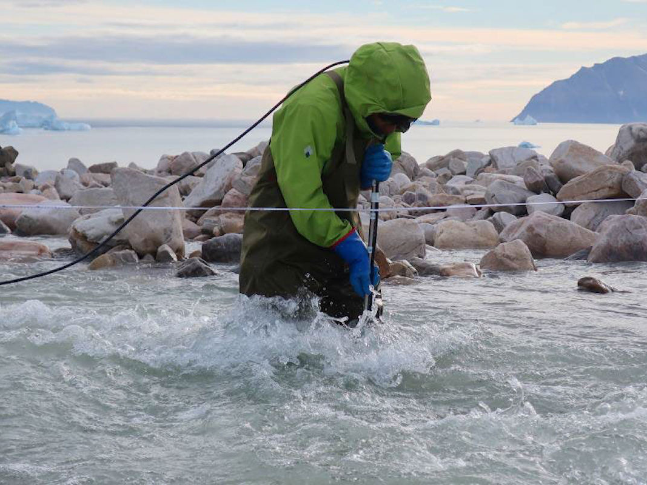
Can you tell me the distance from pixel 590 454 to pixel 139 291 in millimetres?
4204

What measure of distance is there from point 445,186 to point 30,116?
37085mm

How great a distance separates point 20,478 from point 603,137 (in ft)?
128

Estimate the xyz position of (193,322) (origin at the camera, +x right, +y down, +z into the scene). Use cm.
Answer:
(-72, 45, 525)

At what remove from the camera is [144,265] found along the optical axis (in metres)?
8.18

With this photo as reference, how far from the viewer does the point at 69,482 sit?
3073 mm

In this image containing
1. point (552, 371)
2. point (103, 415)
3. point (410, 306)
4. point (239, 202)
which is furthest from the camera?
point (239, 202)

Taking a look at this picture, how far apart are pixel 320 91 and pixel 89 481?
1841mm

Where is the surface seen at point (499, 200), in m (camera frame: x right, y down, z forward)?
(2.04, -0.49, 10.95)

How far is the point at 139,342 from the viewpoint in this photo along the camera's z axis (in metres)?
4.86

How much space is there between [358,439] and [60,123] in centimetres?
4455

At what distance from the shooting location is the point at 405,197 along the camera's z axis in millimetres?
12968

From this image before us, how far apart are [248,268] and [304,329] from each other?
1.24ft

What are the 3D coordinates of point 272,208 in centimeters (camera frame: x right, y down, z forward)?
(-22, -15, 415)

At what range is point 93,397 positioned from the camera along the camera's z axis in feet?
13.1

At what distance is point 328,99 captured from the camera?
397cm

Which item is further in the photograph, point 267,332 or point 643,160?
point 643,160

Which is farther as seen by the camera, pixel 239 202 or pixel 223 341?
pixel 239 202

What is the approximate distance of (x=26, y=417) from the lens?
3.74 meters

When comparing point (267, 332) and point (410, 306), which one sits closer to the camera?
point (267, 332)

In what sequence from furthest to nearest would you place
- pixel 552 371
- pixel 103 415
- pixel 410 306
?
pixel 410 306
pixel 552 371
pixel 103 415

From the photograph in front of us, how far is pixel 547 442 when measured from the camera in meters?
3.45

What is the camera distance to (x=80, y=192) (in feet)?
40.1
